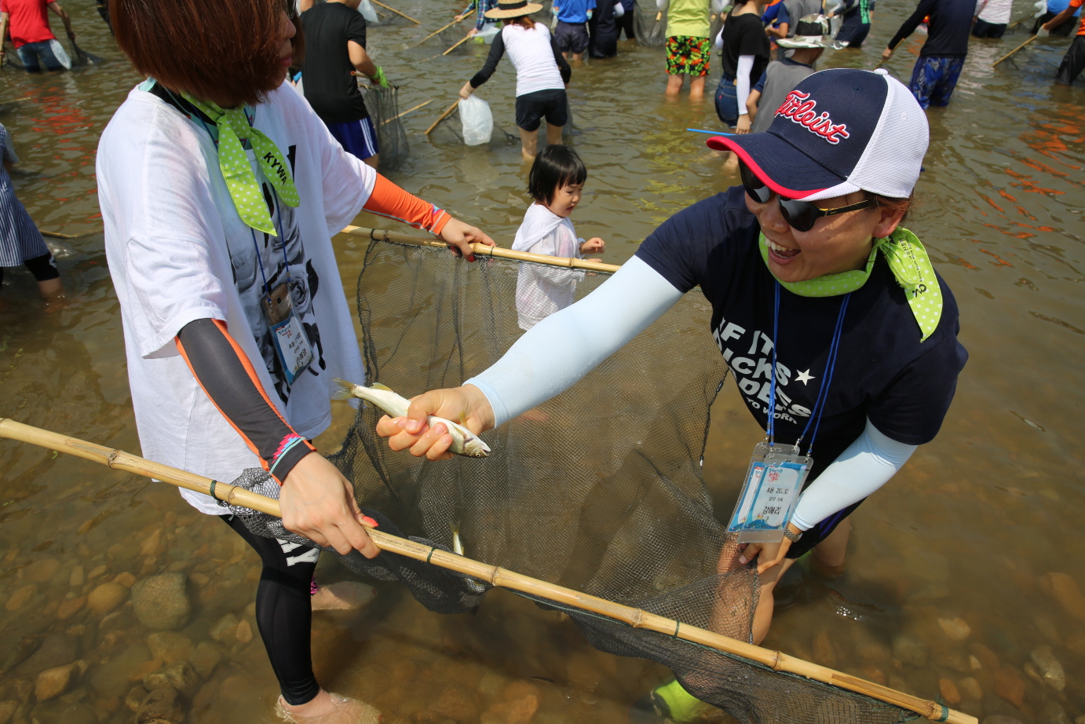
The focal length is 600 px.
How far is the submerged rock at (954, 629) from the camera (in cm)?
279.3
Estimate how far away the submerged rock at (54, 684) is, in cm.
251.8
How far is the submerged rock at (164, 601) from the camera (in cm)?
280.5
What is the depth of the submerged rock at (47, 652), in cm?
261.3
